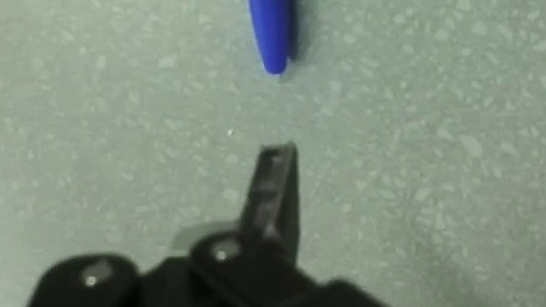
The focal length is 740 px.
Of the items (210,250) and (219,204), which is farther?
(219,204)

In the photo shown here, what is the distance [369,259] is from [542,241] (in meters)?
0.066

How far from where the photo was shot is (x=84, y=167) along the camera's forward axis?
335 mm

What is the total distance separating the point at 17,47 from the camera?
1.051 feet

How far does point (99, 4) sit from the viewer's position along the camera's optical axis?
280mm

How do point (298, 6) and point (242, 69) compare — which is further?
point (242, 69)

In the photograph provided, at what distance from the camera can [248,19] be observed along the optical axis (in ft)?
0.798

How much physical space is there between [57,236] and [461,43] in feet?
0.793

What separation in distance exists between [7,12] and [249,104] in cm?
12.1

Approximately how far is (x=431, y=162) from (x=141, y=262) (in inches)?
6.49

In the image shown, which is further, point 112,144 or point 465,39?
point 112,144

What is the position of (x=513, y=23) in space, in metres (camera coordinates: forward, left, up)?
(0.192, -0.065, 0.035)

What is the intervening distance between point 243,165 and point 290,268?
0.166m

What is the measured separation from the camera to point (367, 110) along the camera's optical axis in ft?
0.769

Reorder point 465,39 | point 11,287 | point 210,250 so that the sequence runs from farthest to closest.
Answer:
point 11,287 > point 465,39 > point 210,250

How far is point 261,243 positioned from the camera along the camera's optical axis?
122mm

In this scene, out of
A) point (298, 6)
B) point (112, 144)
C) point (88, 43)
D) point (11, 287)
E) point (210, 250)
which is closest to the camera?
point (210, 250)

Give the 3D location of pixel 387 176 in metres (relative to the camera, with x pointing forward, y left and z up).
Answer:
(0.243, -0.038, -0.007)

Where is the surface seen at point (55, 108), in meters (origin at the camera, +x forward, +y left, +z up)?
(0.327, 0.092, 0.020)

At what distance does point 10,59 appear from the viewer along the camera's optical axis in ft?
1.076

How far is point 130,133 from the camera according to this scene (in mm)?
306

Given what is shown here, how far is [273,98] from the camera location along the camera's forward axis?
254mm

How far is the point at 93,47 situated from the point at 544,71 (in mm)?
176
